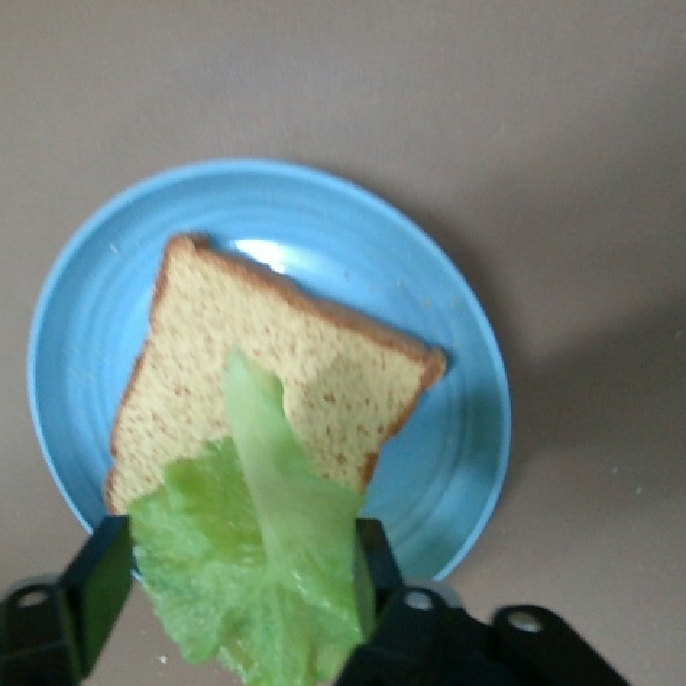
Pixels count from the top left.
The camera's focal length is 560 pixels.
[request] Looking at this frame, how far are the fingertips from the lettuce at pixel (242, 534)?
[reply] about 4 millimetres
